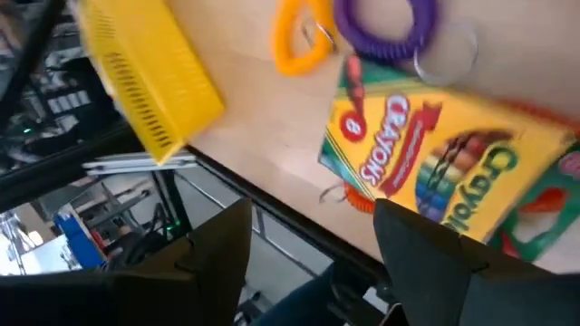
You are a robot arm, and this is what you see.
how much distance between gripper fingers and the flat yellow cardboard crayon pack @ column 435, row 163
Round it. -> roughly 6 centimetres
